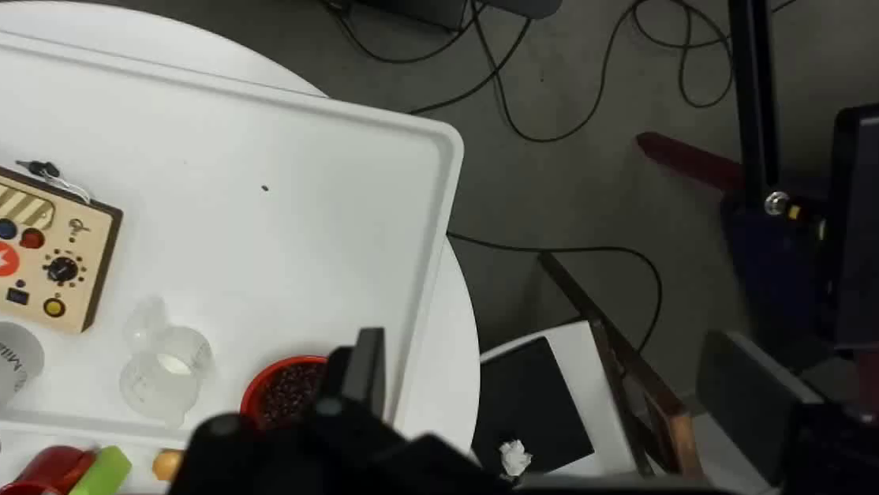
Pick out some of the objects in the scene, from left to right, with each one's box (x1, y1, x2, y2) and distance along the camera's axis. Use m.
- red bowl: [240, 355, 327, 426]; 0.684 m
- crumpled white paper: [499, 439, 533, 478]; 1.104 m

